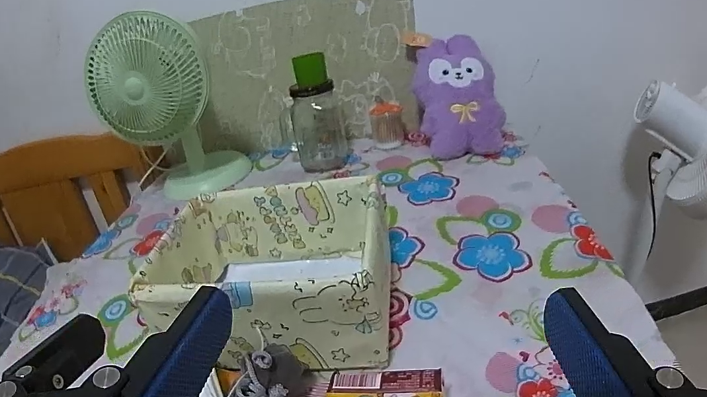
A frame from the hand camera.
To get to the green lid, must the purple plush rabbit move right or left in the picture? Left
Find the white floor fan seen at (702,148) in the image. Is the purple plush rabbit to the right or left of it? Left
Looking at the picture, would you say the green desk fan seen at (152,102) is left or right of the purple plush rabbit? Left
To bring the white floor fan seen at (702,148) over to the green lid, does the robot need to move it down or up in the image? Up
Is the purple plush rabbit wider than a width of 7.5 cm? Yes
